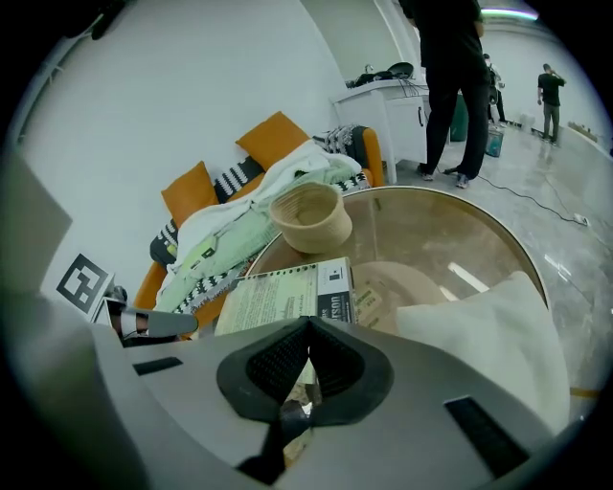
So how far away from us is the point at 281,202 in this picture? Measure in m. 0.367 metres.
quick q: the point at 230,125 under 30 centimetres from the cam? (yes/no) No.
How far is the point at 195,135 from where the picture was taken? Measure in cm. 67.5 centimetres.
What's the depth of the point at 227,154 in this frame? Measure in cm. 84.0 centimetres.
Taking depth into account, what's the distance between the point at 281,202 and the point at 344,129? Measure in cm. 63.5 centimetres.
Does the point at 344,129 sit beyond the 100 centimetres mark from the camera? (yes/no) No.
